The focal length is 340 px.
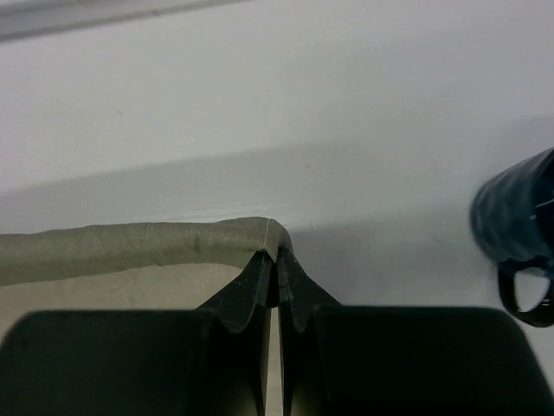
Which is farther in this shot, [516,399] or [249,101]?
[249,101]

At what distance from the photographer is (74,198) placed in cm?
31.8

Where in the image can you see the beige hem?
[174,243]

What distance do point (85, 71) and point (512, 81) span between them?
0.408 m

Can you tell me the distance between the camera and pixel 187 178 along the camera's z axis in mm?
311

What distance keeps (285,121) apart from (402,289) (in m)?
0.177

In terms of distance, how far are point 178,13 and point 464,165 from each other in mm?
312

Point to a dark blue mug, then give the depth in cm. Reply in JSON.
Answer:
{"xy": [519, 229], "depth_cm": 20.7}

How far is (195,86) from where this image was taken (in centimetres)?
32.7

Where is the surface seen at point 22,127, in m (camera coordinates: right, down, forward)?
(-0.251, -0.079, 0.337)

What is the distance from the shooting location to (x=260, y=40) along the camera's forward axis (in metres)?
0.329

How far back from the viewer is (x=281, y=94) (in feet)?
1.042

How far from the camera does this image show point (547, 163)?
0.200 m

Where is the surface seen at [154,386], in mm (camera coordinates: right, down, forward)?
(-10, 16, 29)

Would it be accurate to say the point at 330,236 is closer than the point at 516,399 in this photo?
No

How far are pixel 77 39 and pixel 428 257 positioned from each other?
0.402 metres

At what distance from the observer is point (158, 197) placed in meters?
0.310

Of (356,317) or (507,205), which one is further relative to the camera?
(507,205)

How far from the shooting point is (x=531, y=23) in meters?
0.309
